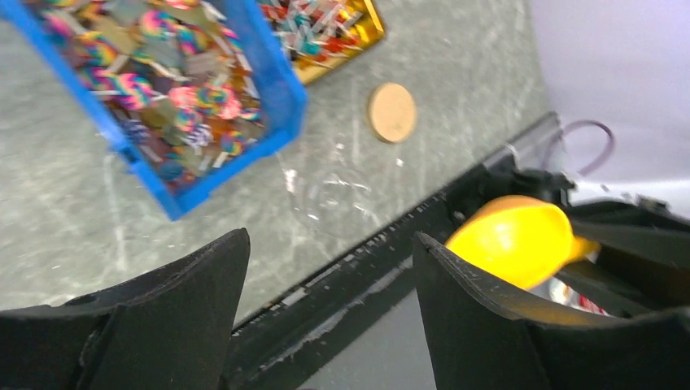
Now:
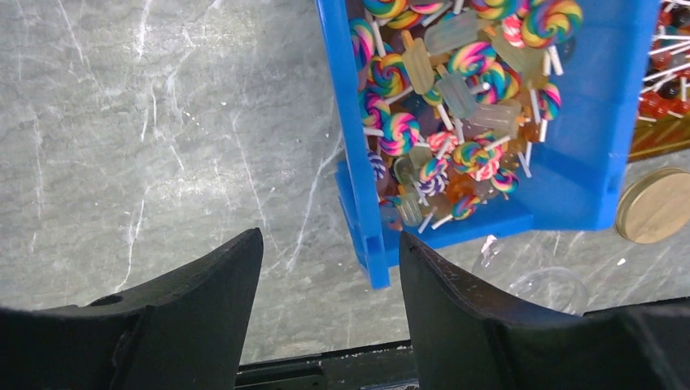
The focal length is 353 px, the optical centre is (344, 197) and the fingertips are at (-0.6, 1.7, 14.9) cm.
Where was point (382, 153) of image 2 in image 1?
[124, 110]
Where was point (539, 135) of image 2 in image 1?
[243, 66]
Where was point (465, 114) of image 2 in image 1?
[179, 66]
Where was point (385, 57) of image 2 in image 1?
[83, 34]
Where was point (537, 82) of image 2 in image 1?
[215, 30]
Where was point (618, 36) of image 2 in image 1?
out of view
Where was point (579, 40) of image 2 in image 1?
out of view
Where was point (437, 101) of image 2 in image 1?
[148, 59]
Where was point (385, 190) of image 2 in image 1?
[158, 150]
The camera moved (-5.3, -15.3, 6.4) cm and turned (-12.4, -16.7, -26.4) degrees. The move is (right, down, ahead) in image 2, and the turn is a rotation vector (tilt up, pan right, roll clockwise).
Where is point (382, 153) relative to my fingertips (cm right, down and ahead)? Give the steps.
In image 1: (124, 110)
Lens distortion: small
Without the rotation = (124, 110) rotated by (12.4, 16.7, 26.4) degrees = (306, -28)
Parallax in y = -28 - 153 = -181 px
Pixels from centre = -28 - 197 = -225 px
Depth = (focal length * move down - pixels from centre * move ahead) / parallax = (353 * (-15.3) - (-225) * 6.4) / (-181) = (-5400.9 - (-1440)) / (-181) = -3960.9 / (-181) = 21.9 cm
Right of the camera = (x - centre x) * depth / focal length = (382 - 344) * 21.9 / 353 = 2.4 cm
Down from the camera = (y - centre y) * depth / focal length = (153 - 197) * 21.9 / 353 = -2.7 cm
Offset = (right, down, depth) - fingertips = (2.4, -2.7, 21.9) - (-0.6, 1.7, 14.9) = (3.0, -4.4, 7.0) cm
Between the fingers? no
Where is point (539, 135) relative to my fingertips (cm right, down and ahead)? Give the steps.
In image 1: (243, 66)
Lens distortion: small
Without the rotation = (243, 66) rotated by (12.4, 16.7, 26.4) degrees = (434, -37)
Parallax in y = -37 - 135 = -172 px
Pixels from centre = -37 - 197 = -234 px
Depth = (focal length * move down - pixels from centre * move ahead) / parallax = (353 * (-15.3) - (-234) * 6.4) / (-172) = (-5400.9 - (-1497.6)) / (-172) = -3903.3 / (-172) = 22.7 cm
Right of the camera: about 12.7 cm
Down from the camera: about -4.0 cm
Offset = (right, down, depth) - fingertips = (12.7, -4.0, 22.7) - (-0.6, 1.7, 14.9) = (13.3, -5.7, 7.8) cm
Between the fingers? no
